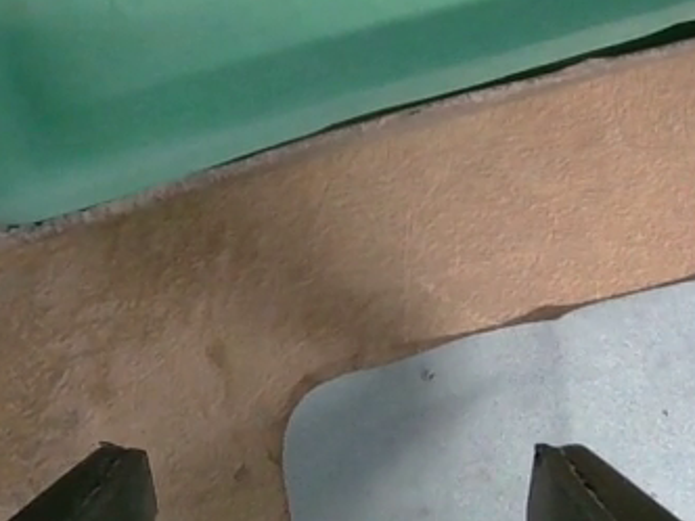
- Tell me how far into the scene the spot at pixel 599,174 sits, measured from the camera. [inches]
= 4.7
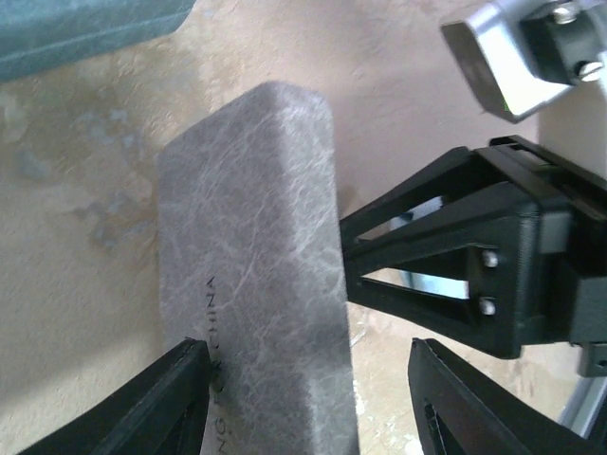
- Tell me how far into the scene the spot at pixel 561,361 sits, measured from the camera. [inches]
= 13.0
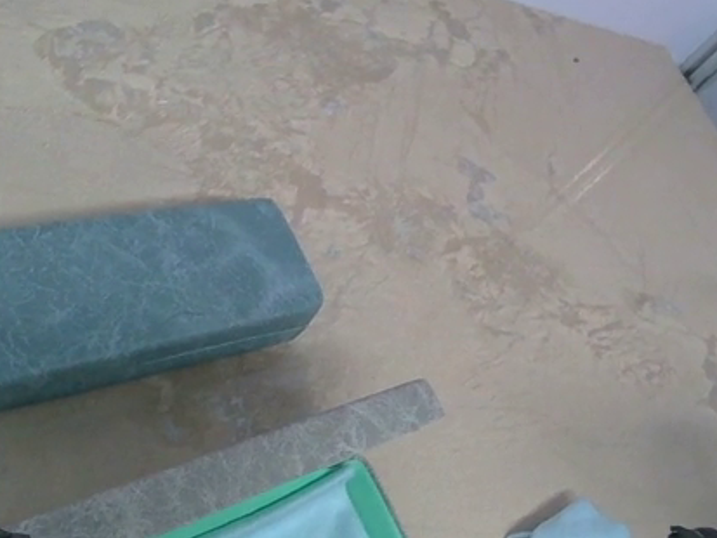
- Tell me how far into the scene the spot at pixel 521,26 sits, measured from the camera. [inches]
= 25.8
